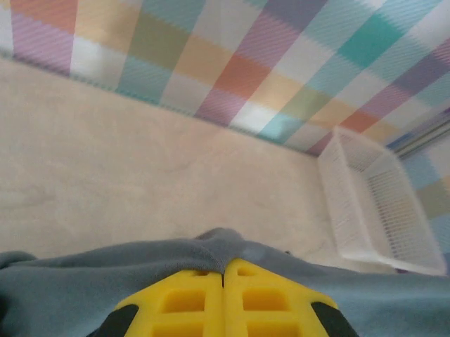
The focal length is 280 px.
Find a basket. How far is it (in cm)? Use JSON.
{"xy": [380, 225], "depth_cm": 74.3}
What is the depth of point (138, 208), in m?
0.442
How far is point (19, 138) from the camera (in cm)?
40.5
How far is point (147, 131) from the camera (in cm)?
52.8
